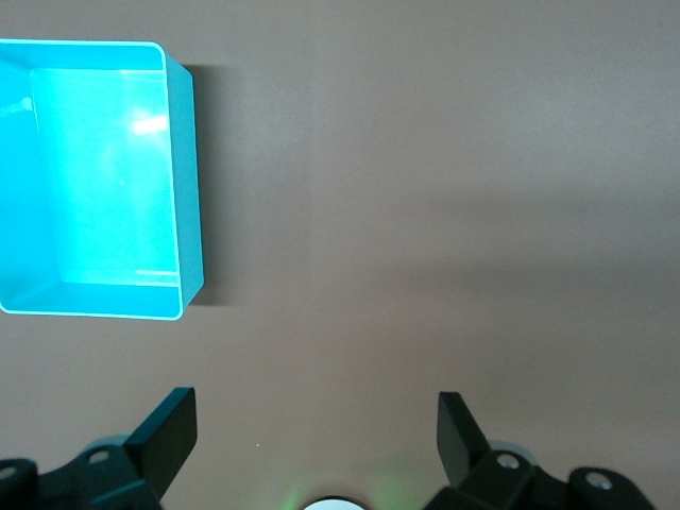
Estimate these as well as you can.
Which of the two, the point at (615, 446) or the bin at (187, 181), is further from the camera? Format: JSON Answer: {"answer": "point at (615, 446)"}
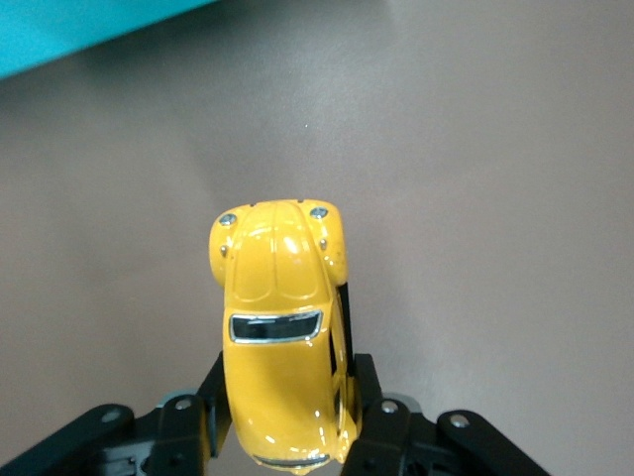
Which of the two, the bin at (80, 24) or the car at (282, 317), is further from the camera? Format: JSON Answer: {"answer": "bin"}
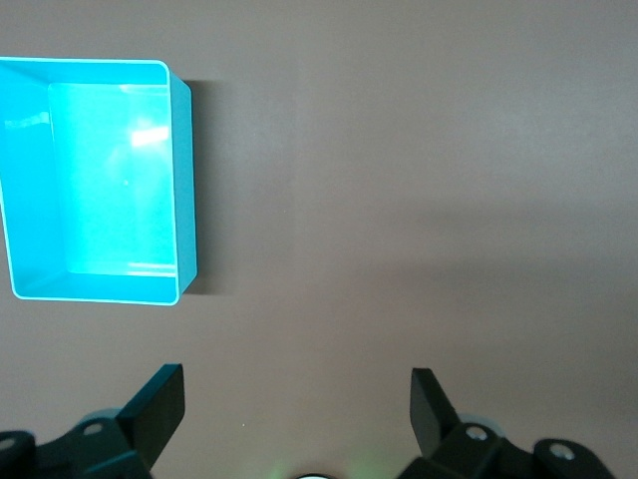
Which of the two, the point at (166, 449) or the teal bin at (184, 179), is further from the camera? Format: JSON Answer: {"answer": "point at (166, 449)"}
